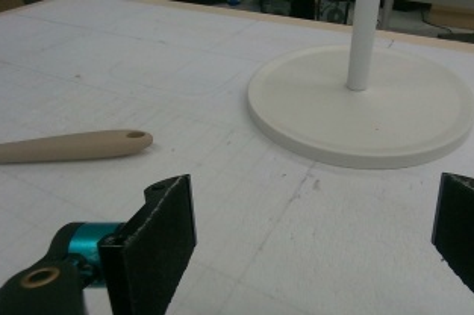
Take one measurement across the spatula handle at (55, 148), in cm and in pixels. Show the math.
Real size ~ 1.8 cm
Edges: (54, 136), (56, 161)
Size in the image = sqrt((56 - 54)**2 + (161 - 136)**2) = 25 px
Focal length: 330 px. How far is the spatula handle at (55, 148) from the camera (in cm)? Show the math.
Distance from the camera = focal length * real size / size in the image = 330 * 1.8 / 25 = 23.8 cm
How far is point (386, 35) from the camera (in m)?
0.44
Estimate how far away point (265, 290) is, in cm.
17.3
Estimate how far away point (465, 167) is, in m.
0.24
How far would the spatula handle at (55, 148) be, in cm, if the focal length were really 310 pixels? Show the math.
Distance from the camera = focal length * real size / size in the image = 310 * 1.8 / 25 = 22.3 cm
